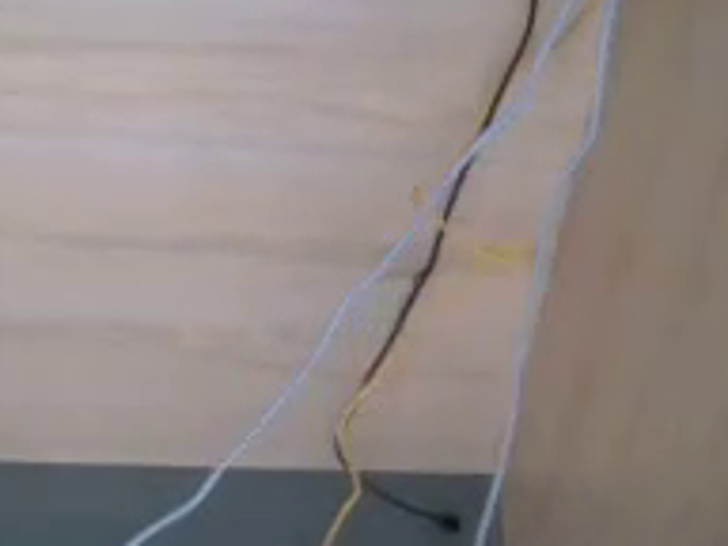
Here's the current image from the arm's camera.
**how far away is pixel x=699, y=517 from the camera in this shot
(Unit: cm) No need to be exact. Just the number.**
72

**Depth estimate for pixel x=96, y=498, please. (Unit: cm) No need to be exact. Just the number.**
130

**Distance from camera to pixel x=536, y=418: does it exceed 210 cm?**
No

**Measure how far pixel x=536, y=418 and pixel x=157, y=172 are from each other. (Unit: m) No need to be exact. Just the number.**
0.41

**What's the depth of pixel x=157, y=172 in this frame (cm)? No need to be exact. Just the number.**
106

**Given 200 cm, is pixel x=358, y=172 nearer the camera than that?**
Yes

